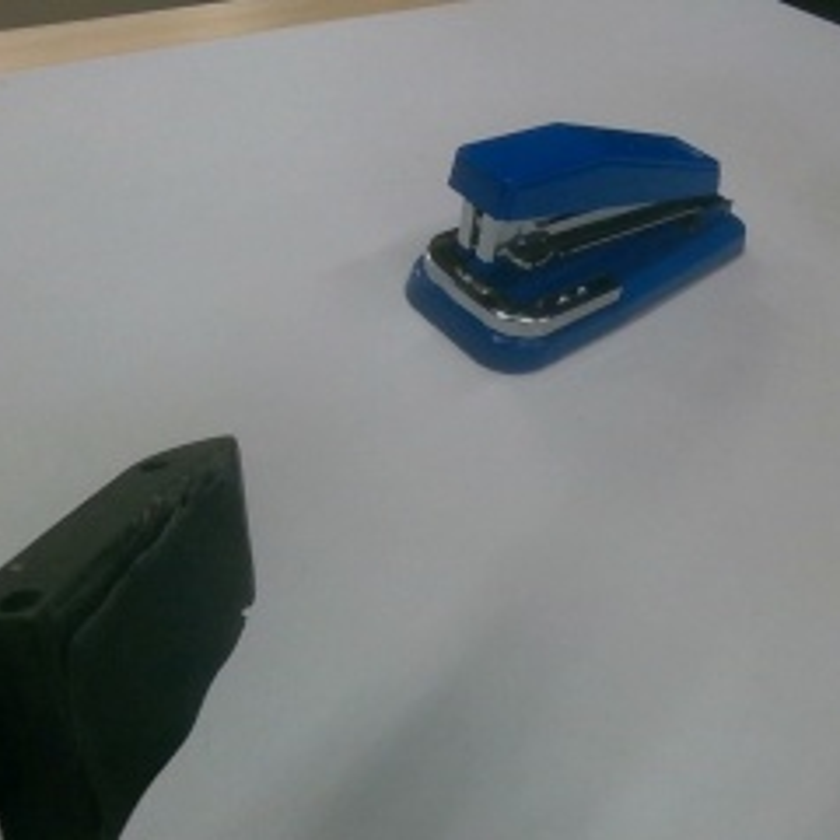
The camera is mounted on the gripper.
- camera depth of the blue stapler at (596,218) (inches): 10
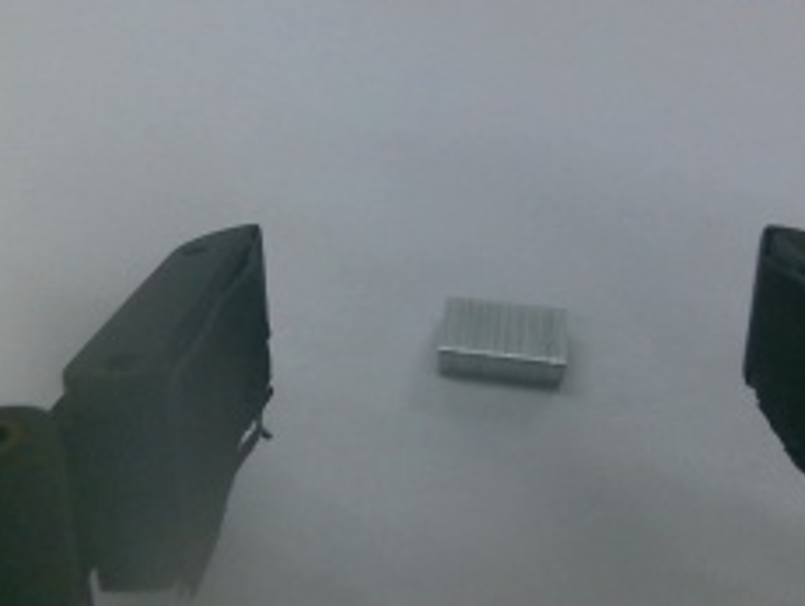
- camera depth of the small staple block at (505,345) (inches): 6
